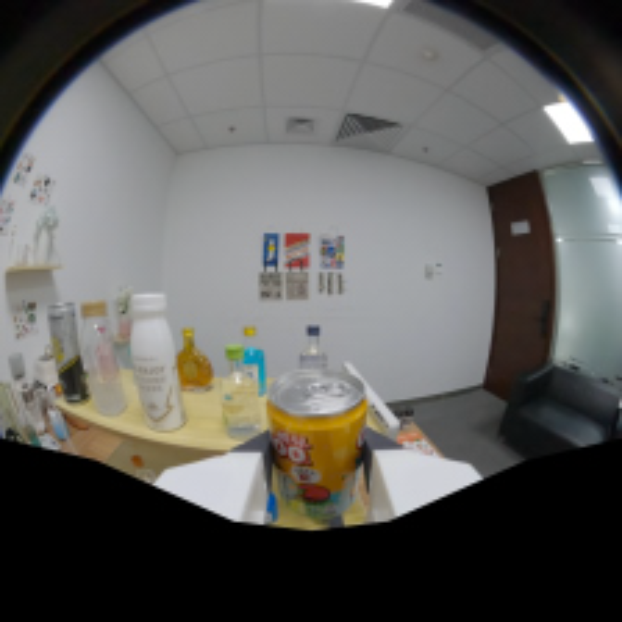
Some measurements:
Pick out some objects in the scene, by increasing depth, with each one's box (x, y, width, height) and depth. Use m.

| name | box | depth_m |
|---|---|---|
| white bottle | [131, 294, 55, 136] | 0.196 |
| clear bottle with green cap | [222, 344, 39, 95] | 0.215 |
| clear plastic bottle | [131, 455, 25, 28] | 0.228 |
| amber glass bottle | [178, 328, 36, 64] | 0.314 |
| blue liquid bottle | [244, 325, 23, 72] | 0.317 |
| clear plastic bottle | [300, 325, 28, 44] | 0.323 |
| colorful wall poster | [264, 233, 16, 39] | 1.948 |
| colorful wall poster | [286, 233, 25, 36] | 1.976 |
| colorful wall poster | [258, 272, 25, 28] | 1.988 |
| colorful wall poster | [286, 272, 22, 28] | 2.010 |
| colorful wall poster | [319, 236, 25, 33] | 2.017 |

